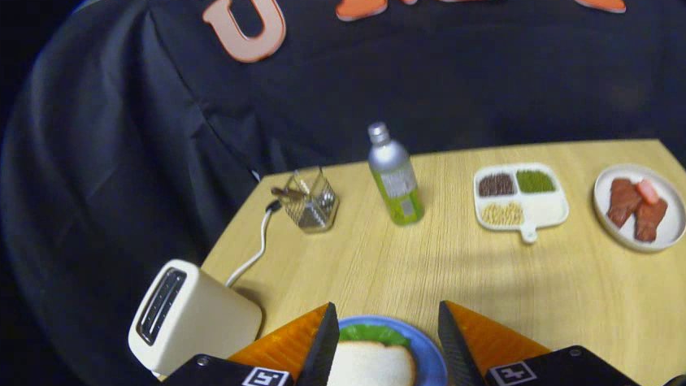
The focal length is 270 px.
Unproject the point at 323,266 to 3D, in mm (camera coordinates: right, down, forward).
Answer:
(-37, 149, 461)

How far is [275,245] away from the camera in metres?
0.562

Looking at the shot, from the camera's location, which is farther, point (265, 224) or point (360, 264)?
point (265, 224)

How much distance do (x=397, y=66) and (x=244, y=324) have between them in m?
0.640

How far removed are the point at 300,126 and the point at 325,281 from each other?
54.6 cm

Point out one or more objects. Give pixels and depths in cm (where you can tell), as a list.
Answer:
- blue plate (431, 383): 21.4 cm
- wire holder (310, 201)
- greens (372, 333): 29.9 cm
- divided tray (520, 198): 37.9 cm
- bottle (395, 175): 38.1 cm
- toaster (190, 317): 27.4 cm

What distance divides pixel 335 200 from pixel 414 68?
0.373 metres

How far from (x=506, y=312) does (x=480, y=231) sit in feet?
0.534

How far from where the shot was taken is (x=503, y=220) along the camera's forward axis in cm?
36.5

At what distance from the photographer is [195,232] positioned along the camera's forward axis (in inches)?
35.92

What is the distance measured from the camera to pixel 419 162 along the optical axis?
2.010ft

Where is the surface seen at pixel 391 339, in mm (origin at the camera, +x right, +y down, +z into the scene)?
(53, 208, 281)

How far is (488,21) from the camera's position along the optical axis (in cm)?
34.9

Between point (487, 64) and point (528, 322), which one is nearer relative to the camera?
point (528, 322)

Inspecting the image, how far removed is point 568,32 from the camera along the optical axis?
0.890ft

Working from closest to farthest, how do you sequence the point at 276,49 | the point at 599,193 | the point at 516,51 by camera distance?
1. the point at 599,193
2. the point at 516,51
3. the point at 276,49

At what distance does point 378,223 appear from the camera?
49.7cm

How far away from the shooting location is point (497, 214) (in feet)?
1.244
